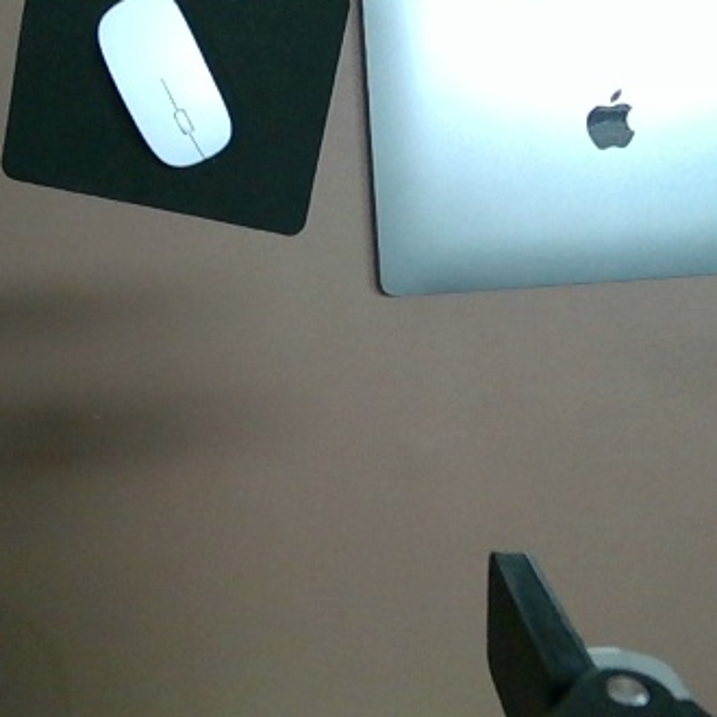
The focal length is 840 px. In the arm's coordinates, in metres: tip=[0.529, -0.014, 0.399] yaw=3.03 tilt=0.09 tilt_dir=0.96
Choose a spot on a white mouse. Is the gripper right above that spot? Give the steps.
White mouse: pixel (157, 68)
Going straight down, the gripper lands at: (309, 247)
Offset right in the picture ≈ -0.092 m
Offset up in the picture ≈ 0.118 m
Picture right, in the arm's axes = (cos(yaw), sin(yaw)) = (cos(3.03), sin(3.03)) = (-0.994, 0.111)
Picture up, in the arm's axes = (-sin(yaw), cos(yaw)) = (-0.111, -0.994)
Move = offset right × picture right + offset up × picture up = -0.092 × (-0.994, 0.111) + 0.118 × (-0.111, -0.994) = (0.078, -0.128) m
Target = tip + move = (0.529, -0.014) + (0.078, -0.128) = (0.607, -0.142) m
Length of the move = √(0.078² + (-0.128)²) = 0.150 m
Lined up (within 0.02 m)? 0.150 ≥ 0.02, so no
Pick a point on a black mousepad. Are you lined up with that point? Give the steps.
Black mousepad: pixel (270, 31)
Going straight down, the gripper lands at: (309, 247)
Offset right in the picture ≈ -0.022 m
Offset up in the picture ≈ 0.140 m
Picture right, in the arm's axes = (cos(yaw), sin(yaw)) = (cos(3.03), sin(3.03)) = (-0.994, 0.111)
Picture up, in the arm's axes = (-sin(yaw), cos(yaw)) = (-0.111, -0.994)
Move = offset right × picture right + offset up × picture up = -0.022 × (-0.994, 0.111) + 0.140 × (-0.111, -0.994) = (0.006, -0.142) m
Target = tip + move = (0.529, -0.014) + (0.006, -0.142) = (0.535, -0.156) m
Length of the move = √(0.006² + (-0.142)²) = 0.142 m
Lined up (within 0.02 m)? 0.142 ≥ 0.02, so no
